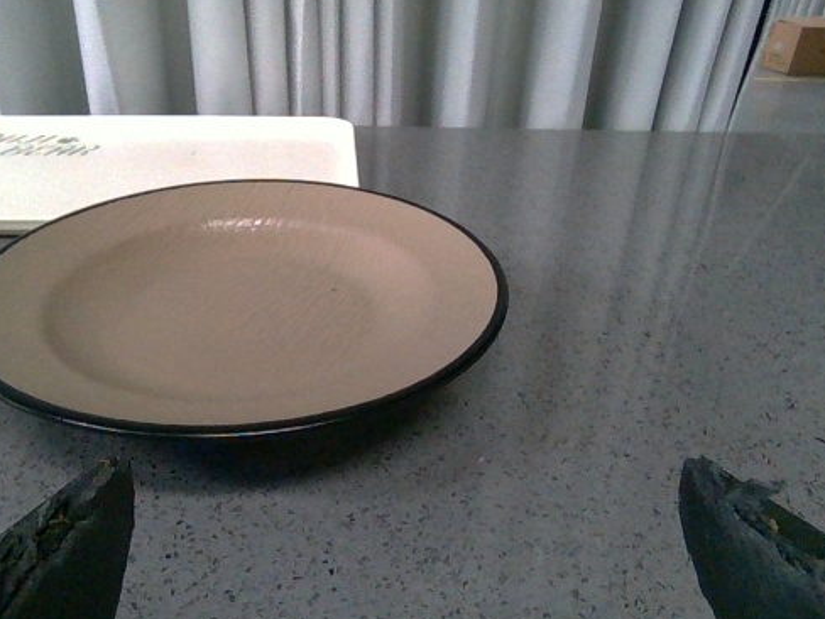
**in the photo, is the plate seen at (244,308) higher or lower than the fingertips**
Higher.

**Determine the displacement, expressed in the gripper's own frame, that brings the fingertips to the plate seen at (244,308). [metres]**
0.052 metres left, 0.082 metres down, 0.203 metres forward.

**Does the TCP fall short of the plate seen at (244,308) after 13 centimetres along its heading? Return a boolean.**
True

